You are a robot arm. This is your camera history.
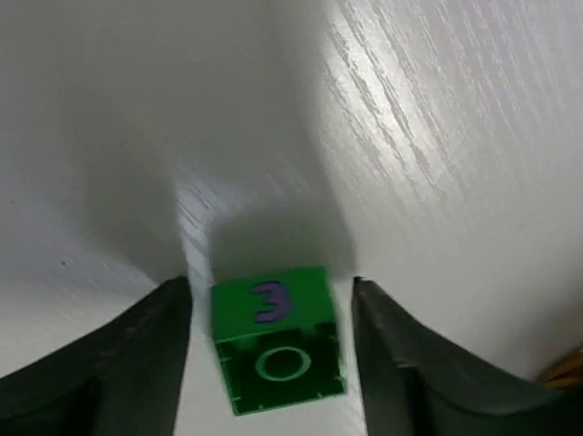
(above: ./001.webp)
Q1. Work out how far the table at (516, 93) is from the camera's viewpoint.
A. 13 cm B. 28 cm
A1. A.

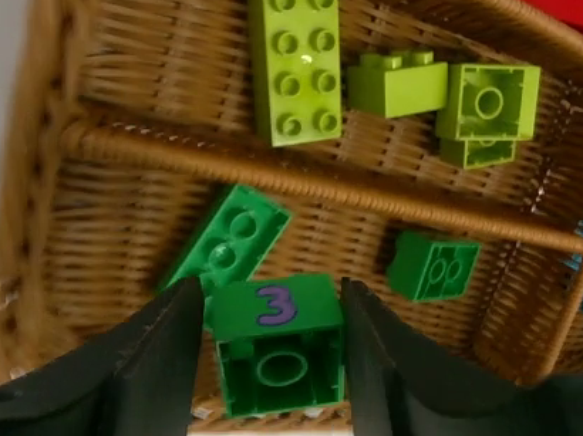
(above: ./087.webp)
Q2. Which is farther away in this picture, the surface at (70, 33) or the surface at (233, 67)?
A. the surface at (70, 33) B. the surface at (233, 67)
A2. B.

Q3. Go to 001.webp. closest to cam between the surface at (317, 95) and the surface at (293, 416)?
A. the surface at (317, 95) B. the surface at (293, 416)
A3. A.

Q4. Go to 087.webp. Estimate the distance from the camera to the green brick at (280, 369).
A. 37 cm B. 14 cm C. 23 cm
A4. B.

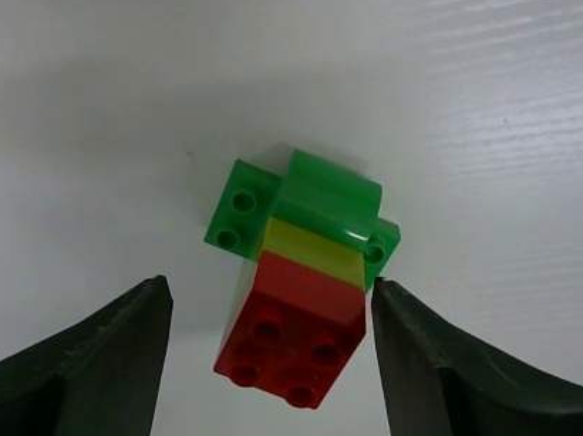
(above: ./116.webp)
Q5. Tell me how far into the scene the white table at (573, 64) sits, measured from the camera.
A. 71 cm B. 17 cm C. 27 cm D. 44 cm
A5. B.

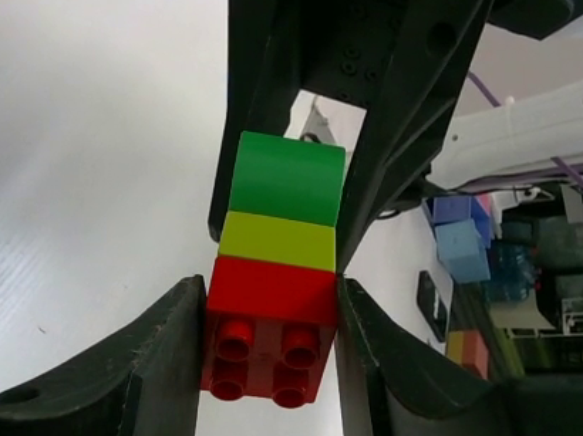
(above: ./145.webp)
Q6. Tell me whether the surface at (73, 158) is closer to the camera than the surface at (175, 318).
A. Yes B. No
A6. B.

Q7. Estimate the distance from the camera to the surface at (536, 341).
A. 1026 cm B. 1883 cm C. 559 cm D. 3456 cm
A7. C.

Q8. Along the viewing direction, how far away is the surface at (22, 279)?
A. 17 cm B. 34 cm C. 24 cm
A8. B.

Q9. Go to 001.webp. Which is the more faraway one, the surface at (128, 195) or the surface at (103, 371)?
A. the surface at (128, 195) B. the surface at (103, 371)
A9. A.

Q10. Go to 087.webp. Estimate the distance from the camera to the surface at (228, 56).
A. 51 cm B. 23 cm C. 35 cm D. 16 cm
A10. B.

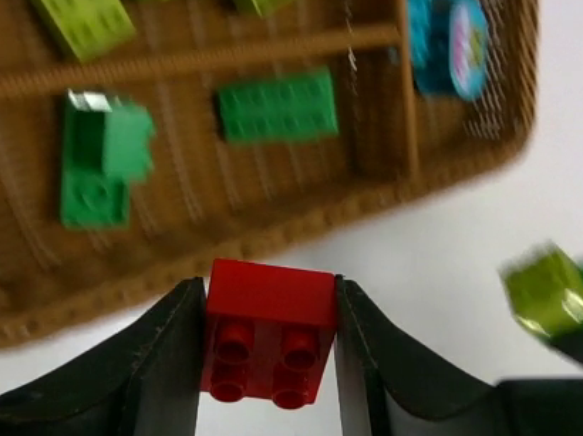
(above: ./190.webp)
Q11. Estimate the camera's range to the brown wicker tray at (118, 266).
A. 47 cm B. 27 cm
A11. B.

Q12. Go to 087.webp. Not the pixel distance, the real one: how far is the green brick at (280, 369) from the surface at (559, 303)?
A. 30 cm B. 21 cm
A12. B.

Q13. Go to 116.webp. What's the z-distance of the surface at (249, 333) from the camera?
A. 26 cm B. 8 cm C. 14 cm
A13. C.

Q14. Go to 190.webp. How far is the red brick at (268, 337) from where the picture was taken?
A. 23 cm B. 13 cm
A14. B.

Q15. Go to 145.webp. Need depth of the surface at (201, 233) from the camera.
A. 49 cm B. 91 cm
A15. A.

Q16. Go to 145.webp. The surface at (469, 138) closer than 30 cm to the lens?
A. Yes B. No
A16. B.

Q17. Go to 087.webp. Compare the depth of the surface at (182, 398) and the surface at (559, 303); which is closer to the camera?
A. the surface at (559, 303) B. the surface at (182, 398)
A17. B.

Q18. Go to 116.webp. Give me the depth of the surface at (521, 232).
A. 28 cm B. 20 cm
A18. B.

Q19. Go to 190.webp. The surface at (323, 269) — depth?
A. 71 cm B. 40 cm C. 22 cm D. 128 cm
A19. B.

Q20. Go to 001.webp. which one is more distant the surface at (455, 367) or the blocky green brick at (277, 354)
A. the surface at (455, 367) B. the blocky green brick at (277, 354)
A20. B.

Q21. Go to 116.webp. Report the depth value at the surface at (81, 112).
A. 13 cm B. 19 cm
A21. B.

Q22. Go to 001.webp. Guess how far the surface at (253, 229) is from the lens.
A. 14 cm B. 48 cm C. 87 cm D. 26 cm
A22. A.

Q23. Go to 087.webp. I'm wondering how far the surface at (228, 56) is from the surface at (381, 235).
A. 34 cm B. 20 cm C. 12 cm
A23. C.

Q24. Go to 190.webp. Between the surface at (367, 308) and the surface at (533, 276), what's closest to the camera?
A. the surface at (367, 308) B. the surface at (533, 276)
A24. A.

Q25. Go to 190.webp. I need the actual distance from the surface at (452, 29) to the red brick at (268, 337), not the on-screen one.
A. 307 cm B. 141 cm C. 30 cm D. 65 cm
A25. C.

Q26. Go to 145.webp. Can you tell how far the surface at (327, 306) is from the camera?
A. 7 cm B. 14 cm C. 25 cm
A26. B.

